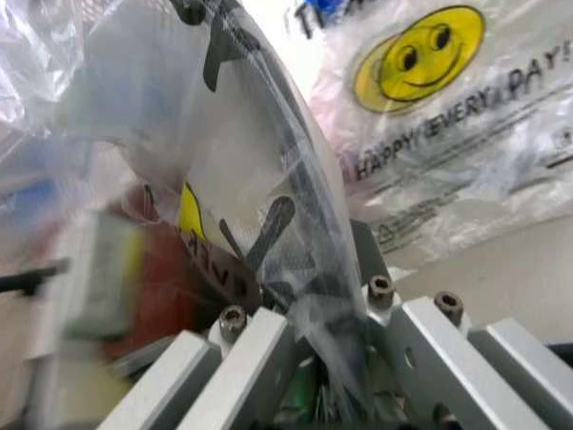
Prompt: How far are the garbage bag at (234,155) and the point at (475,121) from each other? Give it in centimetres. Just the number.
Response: 32

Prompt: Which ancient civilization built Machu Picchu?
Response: Machu Picchu was built by the Inca in the 15th century.

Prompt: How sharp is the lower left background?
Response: Very blurry

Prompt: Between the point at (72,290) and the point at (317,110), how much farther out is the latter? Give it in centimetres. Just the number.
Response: 24

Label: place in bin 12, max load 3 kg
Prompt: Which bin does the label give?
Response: The label gives bin 12.

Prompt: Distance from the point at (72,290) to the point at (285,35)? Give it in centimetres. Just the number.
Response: 31

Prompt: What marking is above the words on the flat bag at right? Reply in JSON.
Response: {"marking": "smiley face", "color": "yellow"}

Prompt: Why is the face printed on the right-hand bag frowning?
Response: It isn't frowning; the printed face is smiling.

